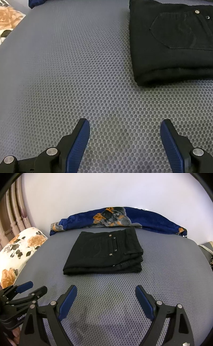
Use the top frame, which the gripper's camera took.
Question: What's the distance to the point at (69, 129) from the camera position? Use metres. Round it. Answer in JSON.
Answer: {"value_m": 0.21}

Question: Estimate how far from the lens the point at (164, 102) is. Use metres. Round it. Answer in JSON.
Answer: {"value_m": 0.21}

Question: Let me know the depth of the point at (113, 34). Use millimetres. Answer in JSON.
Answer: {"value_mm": 317}

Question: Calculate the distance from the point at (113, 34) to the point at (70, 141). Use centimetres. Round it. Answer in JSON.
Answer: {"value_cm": 27}

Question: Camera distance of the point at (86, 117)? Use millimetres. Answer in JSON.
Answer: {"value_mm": 219}

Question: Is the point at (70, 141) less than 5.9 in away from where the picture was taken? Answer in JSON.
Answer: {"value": true}

